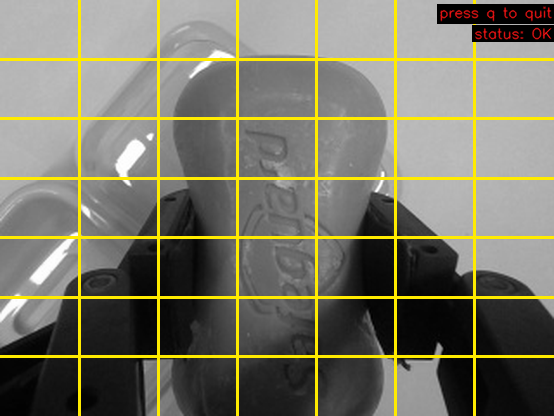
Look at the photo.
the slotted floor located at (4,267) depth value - 14.6 cm
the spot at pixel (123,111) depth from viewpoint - 17.7 cm
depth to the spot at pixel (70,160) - 17.2 cm
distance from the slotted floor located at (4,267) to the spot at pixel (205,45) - 13.7 cm
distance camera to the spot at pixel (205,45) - 18.4 cm
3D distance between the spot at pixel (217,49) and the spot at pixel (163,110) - 4.0 cm
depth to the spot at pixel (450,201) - 18.8 cm
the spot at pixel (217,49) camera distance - 18.4 cm
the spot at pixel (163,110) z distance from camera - 17.9 cm
